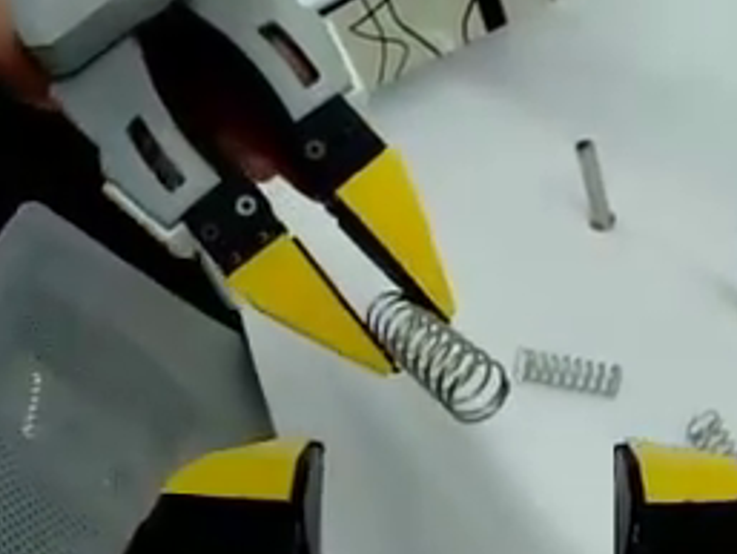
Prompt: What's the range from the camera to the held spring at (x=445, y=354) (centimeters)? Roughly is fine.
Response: That's 14 cm.

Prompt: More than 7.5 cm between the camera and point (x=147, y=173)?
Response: Yes.

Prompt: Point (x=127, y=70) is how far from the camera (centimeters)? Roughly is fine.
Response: Approximately 16 cm.

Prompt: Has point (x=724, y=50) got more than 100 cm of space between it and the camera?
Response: No.

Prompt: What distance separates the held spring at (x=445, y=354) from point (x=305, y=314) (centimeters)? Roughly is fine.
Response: It's about 4 cm.

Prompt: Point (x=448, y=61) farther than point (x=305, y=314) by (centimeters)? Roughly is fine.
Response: It's 49 cm farther away.

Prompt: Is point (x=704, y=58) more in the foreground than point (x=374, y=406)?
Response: No.

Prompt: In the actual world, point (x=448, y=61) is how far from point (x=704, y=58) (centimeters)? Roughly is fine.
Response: Roughly 29 cm.

